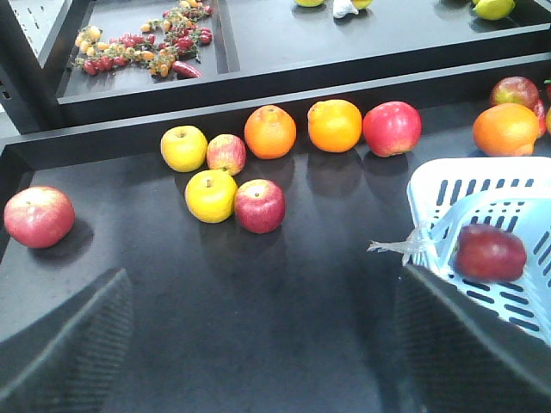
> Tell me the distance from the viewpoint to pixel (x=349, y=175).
71.8 centimeters.
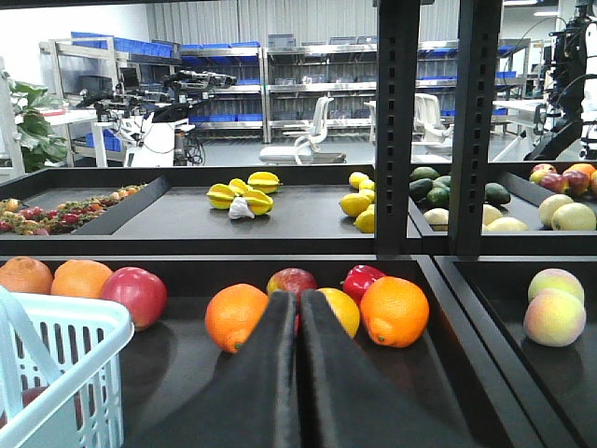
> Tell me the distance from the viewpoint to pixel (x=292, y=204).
133.9 centimeters.
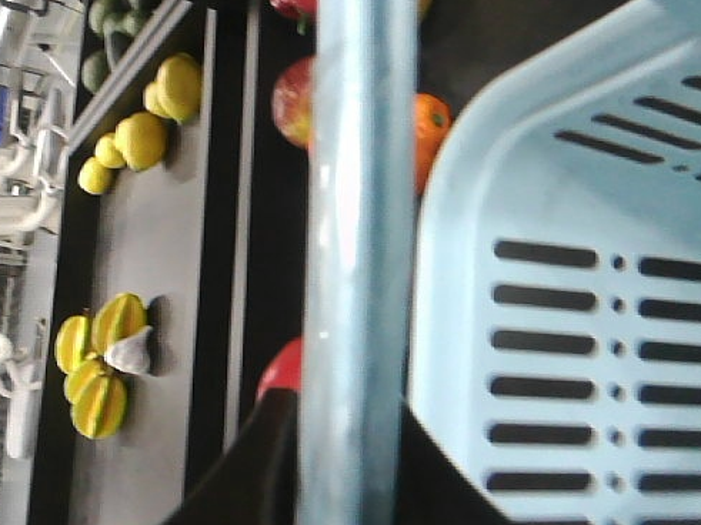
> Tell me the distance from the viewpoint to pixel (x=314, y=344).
8.5 centimeters.
